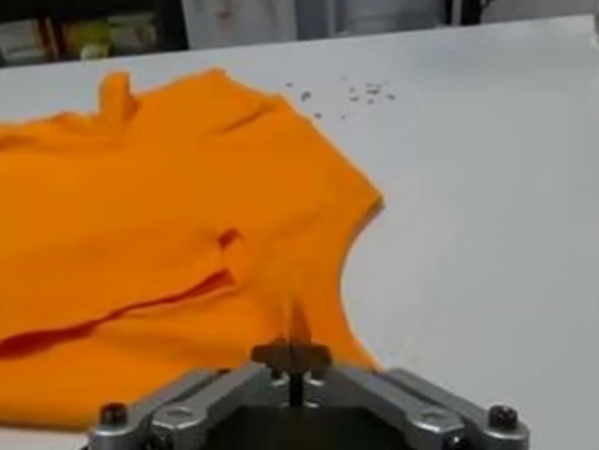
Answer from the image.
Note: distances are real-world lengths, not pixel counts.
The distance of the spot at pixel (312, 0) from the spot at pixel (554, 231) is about 168 centimeters.
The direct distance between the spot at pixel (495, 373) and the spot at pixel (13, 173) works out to 34 centimeters.
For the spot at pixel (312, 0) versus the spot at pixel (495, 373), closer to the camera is the spot at pixel (495, 373).
